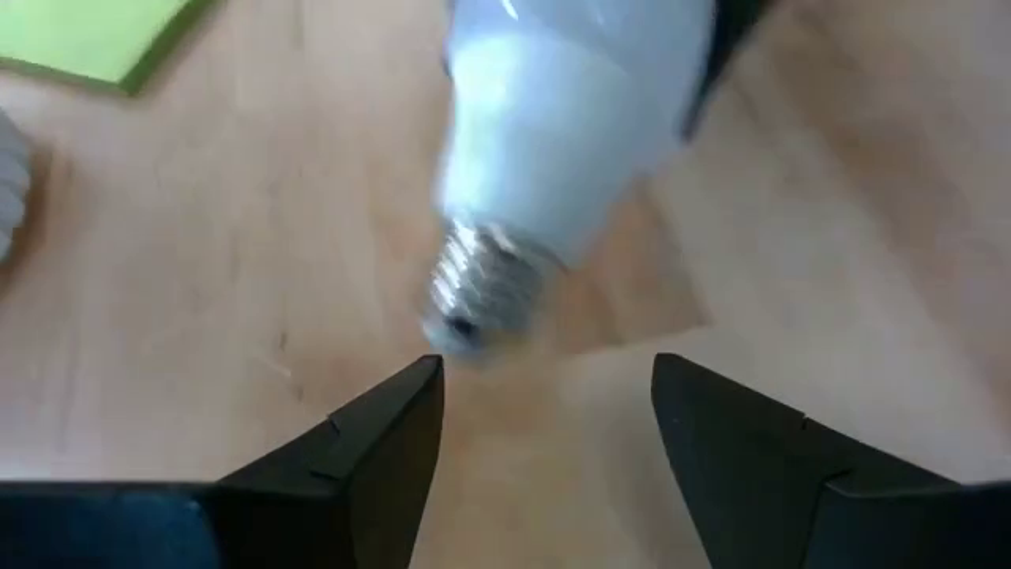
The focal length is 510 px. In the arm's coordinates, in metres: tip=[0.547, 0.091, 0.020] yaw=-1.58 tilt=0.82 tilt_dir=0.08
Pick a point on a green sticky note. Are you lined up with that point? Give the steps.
Green sticky note: at (100, 41)
Spot straight below the gripper: (556, 394)
Error right in the image ≈ -0.148 m
Error up in the image ≈ 0.120 m
Image right, in the arm's axes = (cos(yaw), sin(yaw)) = (cos(-1.58), sin(-1.58)) = (-0.009, -1.000)
Image up, in the arm's axes = (-sin(yaw), cos(yaw)) = (1.000, -0.009)
Move = error right * image right + error up * image up = -0.148 * (-0.009, -1.000) + 0.120 * (1.000, -0.009) = (0.121, 0.147) m
New position = tip + move = (0.547, 0.091) + (0.121, 0.147) = (0.668, 0.238) m
Distance to move = sqrt(0.121^2 + 0.147^2) = 0.190 m
Lined up (within 0.02 m)? 0.190 >= 0.02, so no
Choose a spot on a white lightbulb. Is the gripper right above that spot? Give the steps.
White lightbulb: at (577, 71)
Spot straight below the gripper: (556, 394)
Error right in the image ≈ 0.006 m
Error up in the image ≈ 0.035 m
Image right, in the arm's axes = (cos(yaw), sin(yaw)) = (cos(-1.58), sin(-1.58)) = (-0.009, -1.000)
Image up, in the arm's axes = (-sin(yaw), cos(yaw)) = (1.000, -0.009)
Move = error right * image right + error up * image up = 0.006 * (-0.009, -1.000) + 0.035 * (1.000, -0.009) = (0.035, -0.006) m
New position = tip + move = (0.547, 0.091) + (0.035, -0.006) = (0.582, 0.085) m
Distance to move = sqrt(0.035^2 + (-0.006)^2) = 0.036 m
Lined up (within 0.02 m)? 0.036 >= 0.02, so no
